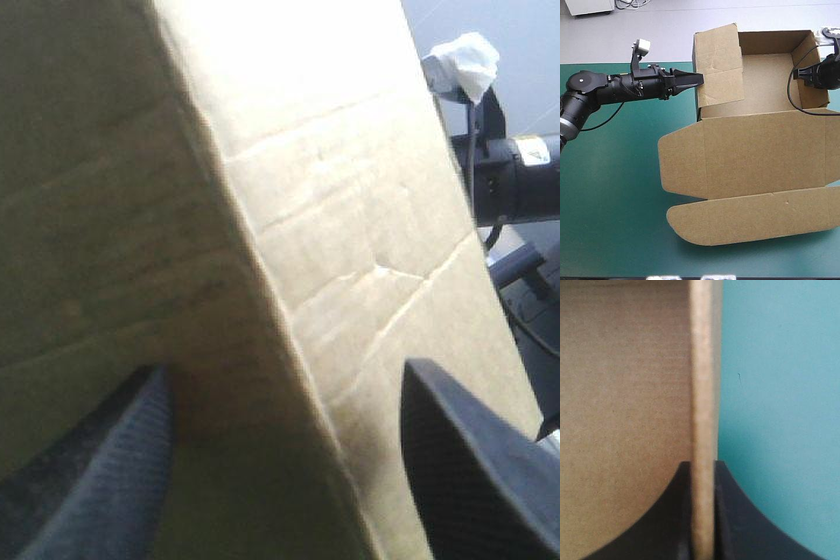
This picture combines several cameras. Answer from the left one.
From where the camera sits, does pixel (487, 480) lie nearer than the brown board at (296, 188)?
yes
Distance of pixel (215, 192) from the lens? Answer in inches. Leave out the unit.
4.0
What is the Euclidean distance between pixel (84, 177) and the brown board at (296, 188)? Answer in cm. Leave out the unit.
4.3
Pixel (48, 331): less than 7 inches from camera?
yes
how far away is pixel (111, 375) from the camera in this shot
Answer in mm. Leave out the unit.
121
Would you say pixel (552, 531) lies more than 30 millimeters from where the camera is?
yes
